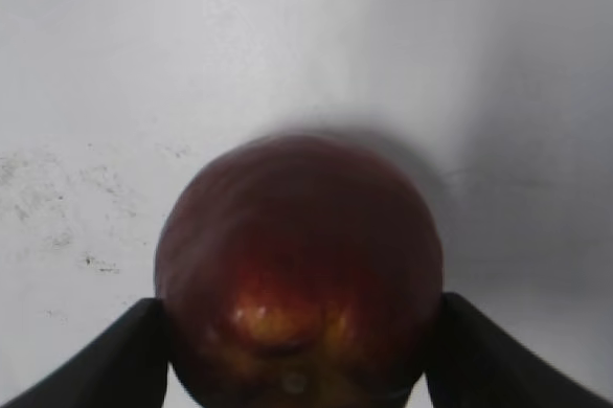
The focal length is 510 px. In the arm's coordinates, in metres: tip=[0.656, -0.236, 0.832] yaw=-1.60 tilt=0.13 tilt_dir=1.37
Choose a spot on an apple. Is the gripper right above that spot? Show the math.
Apple: at (298, 284)
Spot straight below the gripper: (300, 339)
Offset right in the image ≈ 0.001 m
Offset up in the image ≈ 0.025 m
Image right, in the arm's axes = (cos(yaw), sin(yaw)) = (cos(-1.60), sin(-1.60)) = (-0.029, -1.000)
Image up, in the arm's axes = (-sin(yaw), cos(yaw)) = (1.000, -0.029)
Move = offset right × image right + offset up × image up = 0.001 × (-0.029, -1.000) + 0.025 × (1.000, -0.029) = (0.025, -0.002) m
New position = tip + move = (0.656, -0.236) + (0.025, -0.002) = (0.681, -0.238) m
Distance to move = √(0.025² + (-0.002)²) = 0.025 m
Lined up (within 0.02 m)? 0.025 ≥ 0.02, so no
